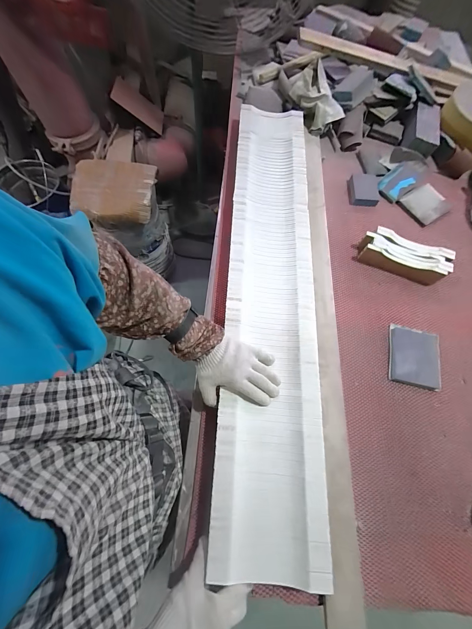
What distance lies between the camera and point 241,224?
2.054 feet

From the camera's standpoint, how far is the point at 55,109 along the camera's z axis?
1.045m

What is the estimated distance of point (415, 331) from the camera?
587 mm

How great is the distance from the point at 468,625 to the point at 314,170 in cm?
213.8

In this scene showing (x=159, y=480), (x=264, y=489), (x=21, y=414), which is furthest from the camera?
(x=264, y=489)

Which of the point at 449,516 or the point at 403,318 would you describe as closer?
the point at 449,516

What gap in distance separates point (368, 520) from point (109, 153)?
63.14 inches

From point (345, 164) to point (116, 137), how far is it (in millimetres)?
1041

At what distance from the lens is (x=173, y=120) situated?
4.167 ft

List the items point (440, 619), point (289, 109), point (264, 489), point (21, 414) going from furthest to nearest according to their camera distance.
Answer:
point (440, 619)
point (289, 109)
point (264, 489)
point (21, 414)

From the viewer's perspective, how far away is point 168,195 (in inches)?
57.77

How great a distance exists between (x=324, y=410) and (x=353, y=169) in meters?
0.699

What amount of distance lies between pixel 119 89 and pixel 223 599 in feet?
5.191

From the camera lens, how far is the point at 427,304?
2.046 ft

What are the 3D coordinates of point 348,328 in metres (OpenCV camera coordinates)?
(0.269, 0.035, 0.615)

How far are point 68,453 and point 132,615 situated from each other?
160 mm

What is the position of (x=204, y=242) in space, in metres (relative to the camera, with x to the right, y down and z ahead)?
(-0.182, -0.416, 1.486)

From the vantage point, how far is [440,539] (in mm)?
459

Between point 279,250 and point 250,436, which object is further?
point 279,250

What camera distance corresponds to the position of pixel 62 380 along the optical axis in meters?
0.202

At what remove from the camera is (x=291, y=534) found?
0.416 meters

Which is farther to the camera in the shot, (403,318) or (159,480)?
(403,318)

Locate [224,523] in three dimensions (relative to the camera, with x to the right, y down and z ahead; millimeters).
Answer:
(-18, 337, 415)
